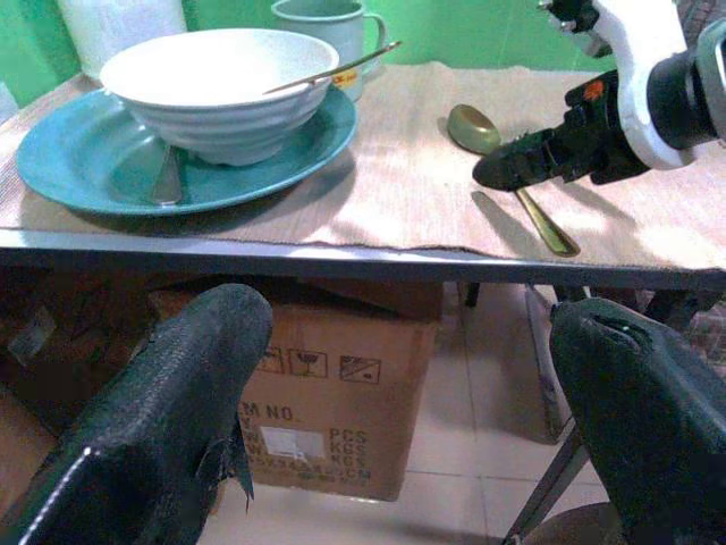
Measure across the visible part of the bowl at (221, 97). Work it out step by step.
Physical size ≈ 12.1 cm
Endpoints: (118, 97), (323, 97)
Apparent size = 323 - 118 = 205 px
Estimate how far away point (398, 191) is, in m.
0.331
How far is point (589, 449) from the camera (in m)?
0.083
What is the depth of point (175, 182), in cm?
31.3
